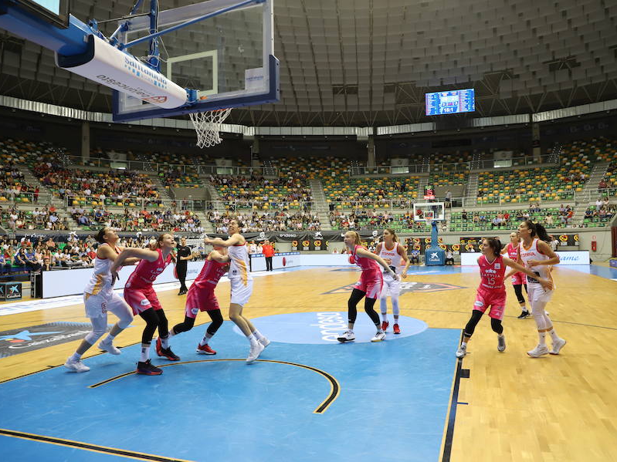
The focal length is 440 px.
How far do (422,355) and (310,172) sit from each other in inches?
1470

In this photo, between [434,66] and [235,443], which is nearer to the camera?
[235,443]

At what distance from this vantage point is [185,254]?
14.4 metres

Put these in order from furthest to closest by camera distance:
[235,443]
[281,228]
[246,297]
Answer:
[281,228]
[246,297]
[235,443]

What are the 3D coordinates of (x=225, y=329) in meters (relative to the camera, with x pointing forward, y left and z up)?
(8.94, 1.70, -2.02)

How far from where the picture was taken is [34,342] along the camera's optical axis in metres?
8.10

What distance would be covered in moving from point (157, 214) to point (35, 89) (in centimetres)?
1314

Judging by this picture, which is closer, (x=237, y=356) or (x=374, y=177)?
(x=237, y=356)

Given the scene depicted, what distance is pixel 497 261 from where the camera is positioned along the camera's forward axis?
6301mm

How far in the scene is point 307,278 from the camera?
839 inches

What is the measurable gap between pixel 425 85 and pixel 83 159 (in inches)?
1113

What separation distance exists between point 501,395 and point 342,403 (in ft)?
5.98

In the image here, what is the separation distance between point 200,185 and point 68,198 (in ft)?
37.8

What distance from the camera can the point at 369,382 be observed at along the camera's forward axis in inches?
212

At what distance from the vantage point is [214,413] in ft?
14.9

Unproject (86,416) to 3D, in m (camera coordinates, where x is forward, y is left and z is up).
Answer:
(4.50, 2.27, -1.90)

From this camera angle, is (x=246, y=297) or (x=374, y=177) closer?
(x=246, y=297)

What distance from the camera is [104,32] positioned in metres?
6.65

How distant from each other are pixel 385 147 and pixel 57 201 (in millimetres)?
30026

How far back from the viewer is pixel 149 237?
27005 millimetres

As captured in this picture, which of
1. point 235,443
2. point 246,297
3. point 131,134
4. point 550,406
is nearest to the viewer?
point 235,443

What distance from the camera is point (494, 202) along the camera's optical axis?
35018 millimetres

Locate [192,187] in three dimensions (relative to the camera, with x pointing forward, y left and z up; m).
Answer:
(37.46, 9.89, 3.69)
